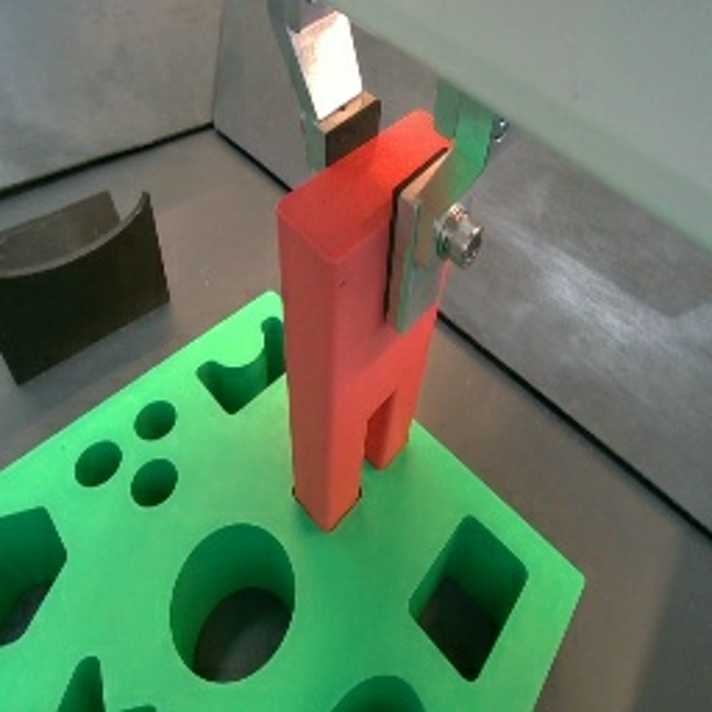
Say how far pixel column 204, row 599 is from pixel column 627, row 463. Measure in cm.
28 centimetres
Tell me how far into the scene pixel column 204, row 599 sits, measured from the camera. Measure in cm.
22 centimetres
Please report the distance between the lens and pixel column 579, row 432. Measure in cm.
32 centimetres
Quick one: depth of pixel column 521, row 463, in cm?
30 centimetres
Is pixel column 627, row 463 set back farther from the camera than pixel column 157, row 616? (yes/no)
yes
Pixel column 543, row 357 — depth, in cm?
33 centimetres
Find the depth of pixel column 51, row 123. Measure in cm.
47 centimetres
Between pixel column 543, row 357 and pixel column 579, row 432, how far is it, in cm?
5 centimetres
